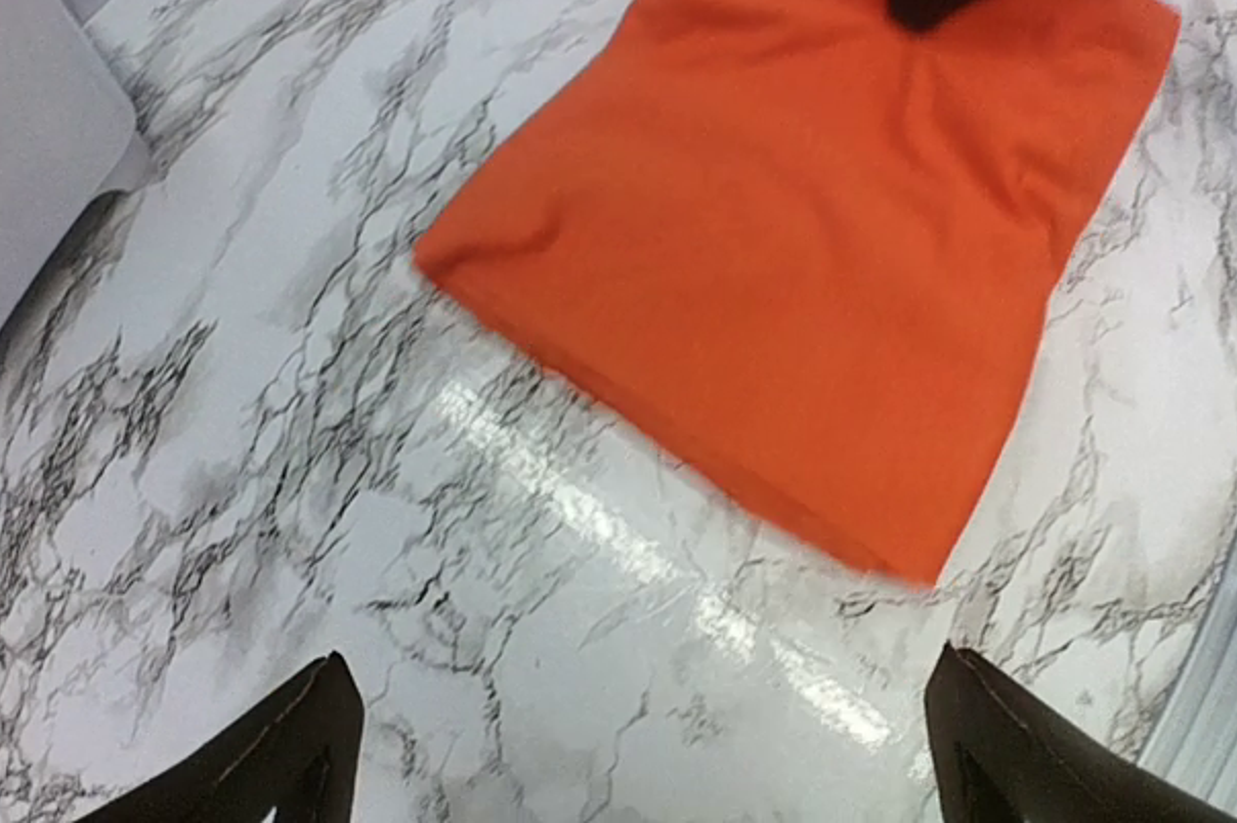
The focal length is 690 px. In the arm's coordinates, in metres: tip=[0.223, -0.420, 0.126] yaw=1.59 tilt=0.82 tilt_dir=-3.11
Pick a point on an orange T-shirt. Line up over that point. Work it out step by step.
Orange T-shirt: pixel (785, 228)
Spot straight below the gripper: (654, 659)
Offset right in the picture ~ 0.048 m
Offset up in the picture ~ 0.138 m
Picture right, in the arm's axes = (cos(yaw), sin(yaw)) = (cos(1.59), sin(1.59)) = (-0.019, 1.000)
Picture up, in the arm's axes = (-sin(yaw), cos(yaw)) = (-1.000, -0.019)
Move = offset right * picture right + offset up * picture up = 0.048 * (-0.019, 1.000) + 0.138 * (-1.000, -0.019) = (-0.139, 0.045) m
Goal = tip + move = (0.223, -0.420) + (-0.139, 0.045) = (0.084, -0.375) m
Distance to move = sqrt((-0.139)**2 + 0.045**2) = 0.146 m
Already lined up (within 0.02 m)? 0.146 >= 0.02, so no
